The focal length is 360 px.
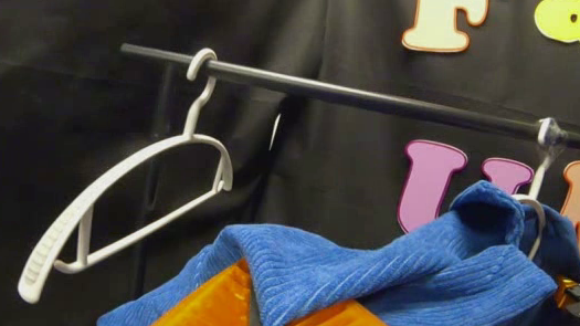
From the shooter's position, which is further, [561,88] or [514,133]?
[561,88]

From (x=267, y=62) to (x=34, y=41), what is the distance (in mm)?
572

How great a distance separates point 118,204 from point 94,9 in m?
0.397

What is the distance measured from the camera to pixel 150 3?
20.16 inches

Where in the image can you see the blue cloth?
(401, 270)

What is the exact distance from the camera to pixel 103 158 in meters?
0.540

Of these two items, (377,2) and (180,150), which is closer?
(180,150)

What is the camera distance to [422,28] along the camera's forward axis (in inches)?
31.72

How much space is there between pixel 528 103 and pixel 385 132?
14.62 inches

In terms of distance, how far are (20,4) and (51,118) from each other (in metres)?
0.197

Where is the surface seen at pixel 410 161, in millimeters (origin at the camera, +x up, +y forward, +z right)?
(-6, 837, 295)

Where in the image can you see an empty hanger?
(123, 199)

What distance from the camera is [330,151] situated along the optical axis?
95.8 cm

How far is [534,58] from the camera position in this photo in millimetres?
650

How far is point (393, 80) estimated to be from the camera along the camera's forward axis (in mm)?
859

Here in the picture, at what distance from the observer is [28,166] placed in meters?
0.430

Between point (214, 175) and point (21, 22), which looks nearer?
point (21, 22)

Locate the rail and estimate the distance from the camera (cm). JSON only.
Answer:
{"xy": [401, 107], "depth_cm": 28.8}

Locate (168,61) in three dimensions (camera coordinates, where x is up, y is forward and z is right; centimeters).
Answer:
(10.4, 30.1, -11.3)

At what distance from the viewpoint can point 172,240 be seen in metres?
0.759
